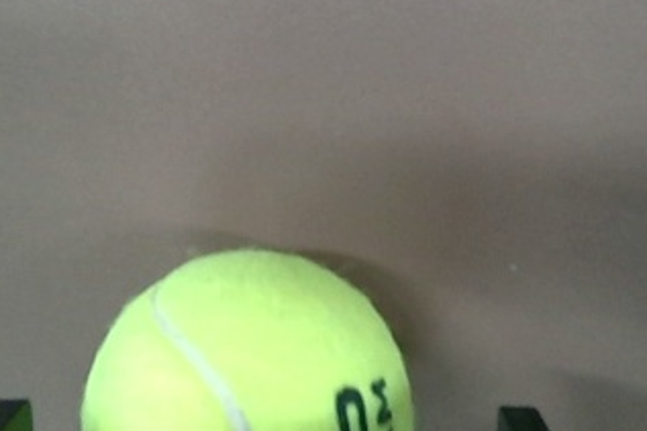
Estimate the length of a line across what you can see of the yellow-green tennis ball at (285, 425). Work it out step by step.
Actual size ≈ 6.1 cm
Opposite edges: (82, 425), (413, 425)
Size in pixels = 413 − 82 = 331 px
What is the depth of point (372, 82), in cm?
17.2
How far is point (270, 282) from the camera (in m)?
0.147
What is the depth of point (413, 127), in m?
0.173
